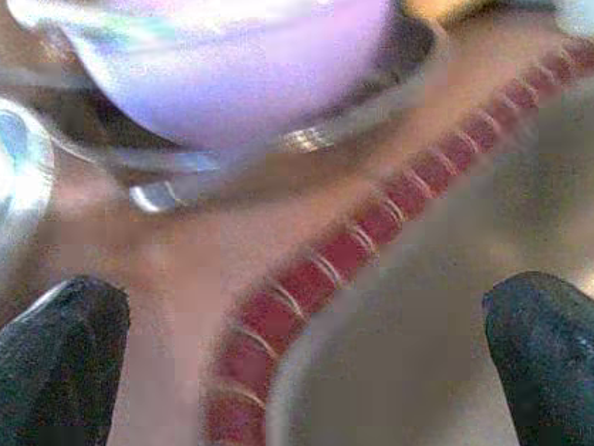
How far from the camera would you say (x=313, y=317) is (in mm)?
181

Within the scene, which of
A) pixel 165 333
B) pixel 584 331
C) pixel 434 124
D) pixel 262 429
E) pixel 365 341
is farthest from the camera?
pixel 434 124

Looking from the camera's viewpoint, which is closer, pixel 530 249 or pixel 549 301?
pixel 549 301

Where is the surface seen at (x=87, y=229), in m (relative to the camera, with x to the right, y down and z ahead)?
(-0.084, 0.003, 0.225)

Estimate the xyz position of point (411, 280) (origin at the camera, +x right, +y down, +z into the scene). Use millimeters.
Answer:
(44, 22, 223)

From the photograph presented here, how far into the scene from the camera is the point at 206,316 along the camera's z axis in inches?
6.99

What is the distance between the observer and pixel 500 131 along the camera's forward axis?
0.268m

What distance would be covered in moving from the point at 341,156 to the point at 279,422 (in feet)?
0.360

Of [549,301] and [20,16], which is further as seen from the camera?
[20,16]

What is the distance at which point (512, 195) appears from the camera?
0.901 feet

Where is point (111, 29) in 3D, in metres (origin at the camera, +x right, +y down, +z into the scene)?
(-0.063, -0.065, 0.194)

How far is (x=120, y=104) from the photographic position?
225 mm

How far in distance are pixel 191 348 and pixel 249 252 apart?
0.156 ft

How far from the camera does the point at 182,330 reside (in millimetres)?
173

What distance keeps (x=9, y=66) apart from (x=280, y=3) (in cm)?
16.5

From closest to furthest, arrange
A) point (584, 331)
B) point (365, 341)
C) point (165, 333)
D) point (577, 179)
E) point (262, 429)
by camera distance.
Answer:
point (584, 331), point (262, 429), point (165, 333), point (365, 341), point (577, 179)

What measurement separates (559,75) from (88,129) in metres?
0.235

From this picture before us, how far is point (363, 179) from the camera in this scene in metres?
0.231

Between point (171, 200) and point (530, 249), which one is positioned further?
point (530, 249)

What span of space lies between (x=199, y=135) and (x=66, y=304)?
0.507 ft

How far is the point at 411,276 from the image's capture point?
223 mm

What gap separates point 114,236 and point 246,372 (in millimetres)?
92

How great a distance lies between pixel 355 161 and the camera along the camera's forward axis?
0.783 feet
